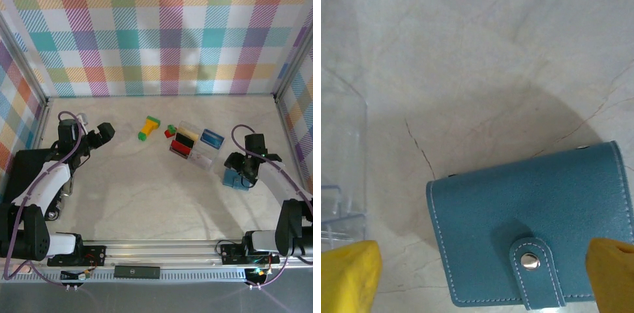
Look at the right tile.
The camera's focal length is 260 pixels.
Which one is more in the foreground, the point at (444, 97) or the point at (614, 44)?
The point at (614, 44).
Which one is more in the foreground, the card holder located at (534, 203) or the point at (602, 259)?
The point at (602, 259).
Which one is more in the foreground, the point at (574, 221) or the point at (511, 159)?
The point at (574, 221).
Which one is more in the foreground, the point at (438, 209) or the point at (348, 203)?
The point at (438, 209).
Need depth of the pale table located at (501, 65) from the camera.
About 5.8 inches.
